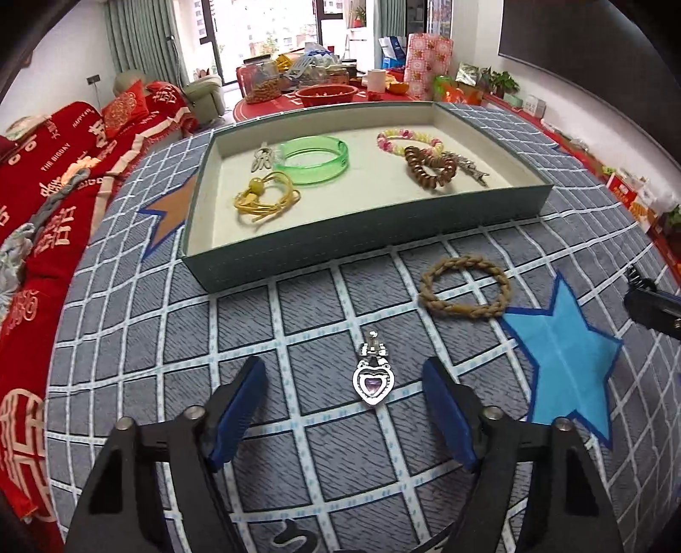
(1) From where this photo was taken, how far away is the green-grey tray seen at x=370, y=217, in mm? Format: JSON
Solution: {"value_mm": 138}
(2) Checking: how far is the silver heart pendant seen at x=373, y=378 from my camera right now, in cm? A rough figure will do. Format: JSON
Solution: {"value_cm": 12}
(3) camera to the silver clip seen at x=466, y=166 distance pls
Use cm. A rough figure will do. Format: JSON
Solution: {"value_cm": 21}
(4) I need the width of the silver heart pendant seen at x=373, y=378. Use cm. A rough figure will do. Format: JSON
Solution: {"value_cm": 2}
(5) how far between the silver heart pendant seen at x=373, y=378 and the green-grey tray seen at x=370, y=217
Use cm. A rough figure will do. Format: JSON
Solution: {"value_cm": 8}
